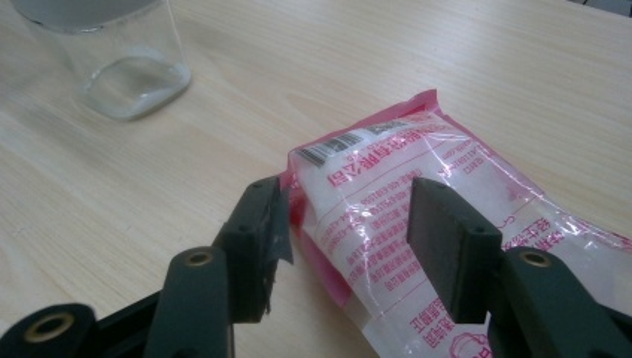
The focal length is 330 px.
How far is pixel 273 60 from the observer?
28.1 centimetres

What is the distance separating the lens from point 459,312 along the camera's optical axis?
7.4cm

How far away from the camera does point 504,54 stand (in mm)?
315

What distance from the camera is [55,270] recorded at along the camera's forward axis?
0.16 meters

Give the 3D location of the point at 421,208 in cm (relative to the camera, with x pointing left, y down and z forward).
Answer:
(-3.1, 0.9, 9.4)

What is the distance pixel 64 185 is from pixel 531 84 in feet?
1.20

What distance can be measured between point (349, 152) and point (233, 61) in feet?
0.57

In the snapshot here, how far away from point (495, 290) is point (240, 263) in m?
0.06

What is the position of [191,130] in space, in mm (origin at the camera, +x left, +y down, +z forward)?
(86, -33, 225)

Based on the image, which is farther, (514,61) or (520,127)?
(514,61)

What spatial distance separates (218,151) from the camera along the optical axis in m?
0.21

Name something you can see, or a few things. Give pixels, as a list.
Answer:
- packet (401,224)

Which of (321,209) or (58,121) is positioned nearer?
(321,209)

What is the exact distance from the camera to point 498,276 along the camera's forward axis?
6.8 cm

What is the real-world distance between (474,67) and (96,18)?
29.2 cm

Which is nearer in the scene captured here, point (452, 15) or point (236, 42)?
point (236, 42)

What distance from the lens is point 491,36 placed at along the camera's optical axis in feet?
1.10

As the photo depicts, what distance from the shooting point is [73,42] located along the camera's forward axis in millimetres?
181
